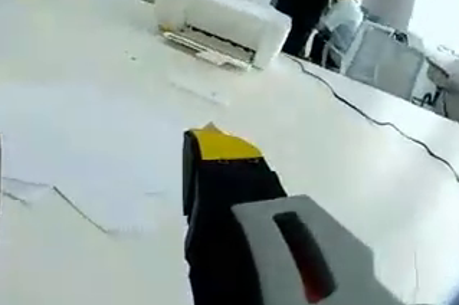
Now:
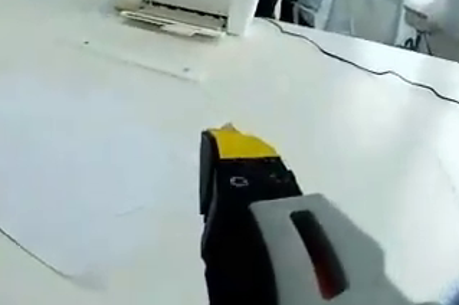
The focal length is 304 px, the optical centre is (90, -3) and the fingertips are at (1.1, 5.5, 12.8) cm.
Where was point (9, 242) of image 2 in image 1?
[65, 202]
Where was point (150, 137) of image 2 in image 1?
[176, 143]
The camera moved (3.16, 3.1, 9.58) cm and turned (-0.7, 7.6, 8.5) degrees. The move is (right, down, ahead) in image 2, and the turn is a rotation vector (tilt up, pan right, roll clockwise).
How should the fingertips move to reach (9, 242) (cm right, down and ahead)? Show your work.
Same point in image 1: (65, 202)
Lens distortion: too large to triangulate
Depth ≈ 16.2 cm
Right of the camera ≈ -5.9 cm
Down from the camera ≈ 17.9 cm
Offset = (right, down, depth) − fingertips = (-5.9, 17.9, 16.2) − (1.1, 5.5, 12.8) = (-7.0, 12.4, 3.4) cm
Is that point where the fingertips would close? no
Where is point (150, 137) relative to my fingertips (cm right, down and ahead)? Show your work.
Same point in image 1: (176, 143)
Lens distortion: too large to triangulate
Depth ≈ 31.4 cm
Right of the camera ≈ 6.8 cm
Down from the camera ≈ 15.9 cm
Offset = (right, down, depth) − fingertips = (6.8, 15.9, 31.4) − (1.1, 5.5, 12.8) = (5.7, 10.4, 18.6) cm
Is that point where the fingertips would close? no
